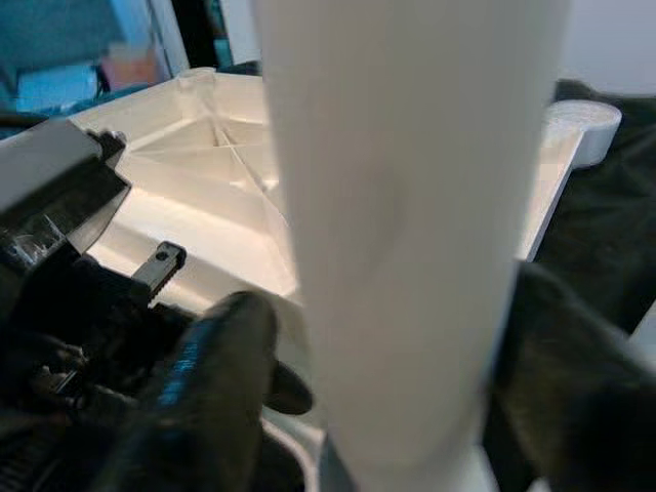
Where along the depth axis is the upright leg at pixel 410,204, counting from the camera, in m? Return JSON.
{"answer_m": 0.057}
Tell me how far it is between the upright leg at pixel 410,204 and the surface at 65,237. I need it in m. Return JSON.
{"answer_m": 0.088}
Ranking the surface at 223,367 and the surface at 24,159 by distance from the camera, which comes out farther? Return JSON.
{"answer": "surface at 24,159"}
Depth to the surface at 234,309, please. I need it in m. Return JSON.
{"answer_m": 0.082}
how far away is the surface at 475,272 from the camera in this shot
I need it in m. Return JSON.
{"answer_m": 0.065}
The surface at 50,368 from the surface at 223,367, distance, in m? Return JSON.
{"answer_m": 0.086}
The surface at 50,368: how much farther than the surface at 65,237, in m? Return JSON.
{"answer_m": 0.021}
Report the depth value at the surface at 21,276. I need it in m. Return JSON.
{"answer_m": 0.094}
